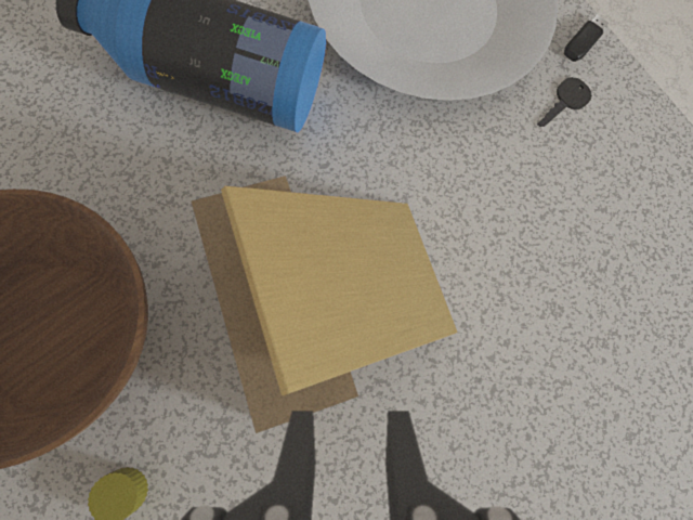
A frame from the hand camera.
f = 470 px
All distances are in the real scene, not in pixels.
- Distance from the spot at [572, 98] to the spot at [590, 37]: 5 cm
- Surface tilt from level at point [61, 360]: 0°
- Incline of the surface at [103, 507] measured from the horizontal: 0°
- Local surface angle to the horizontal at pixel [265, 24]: 12°
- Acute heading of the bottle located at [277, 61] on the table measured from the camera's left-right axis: 17°
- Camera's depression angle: 74°
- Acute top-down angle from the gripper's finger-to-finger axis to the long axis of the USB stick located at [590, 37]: 50°
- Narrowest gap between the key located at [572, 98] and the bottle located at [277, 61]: 17 cm
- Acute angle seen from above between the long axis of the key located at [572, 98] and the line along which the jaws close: 42°
